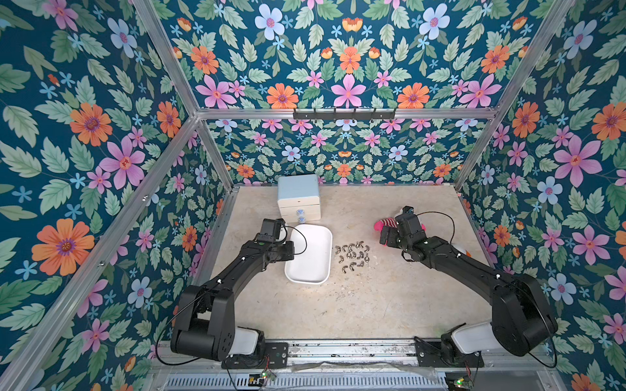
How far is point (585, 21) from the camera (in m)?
0.647
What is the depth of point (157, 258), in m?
0.787
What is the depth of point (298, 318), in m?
0.827
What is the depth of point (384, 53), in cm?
79.6
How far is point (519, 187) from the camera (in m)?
0.870
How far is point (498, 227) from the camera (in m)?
0.983
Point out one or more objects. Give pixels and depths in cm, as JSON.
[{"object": "black hook rail", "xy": [315, 115], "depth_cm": 93.9}]
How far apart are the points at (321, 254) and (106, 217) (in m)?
0.671
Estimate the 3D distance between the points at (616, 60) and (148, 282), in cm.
139.7
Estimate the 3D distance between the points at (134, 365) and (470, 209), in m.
1.410
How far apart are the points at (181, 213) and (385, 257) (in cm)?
80.8
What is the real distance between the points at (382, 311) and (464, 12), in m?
0.980
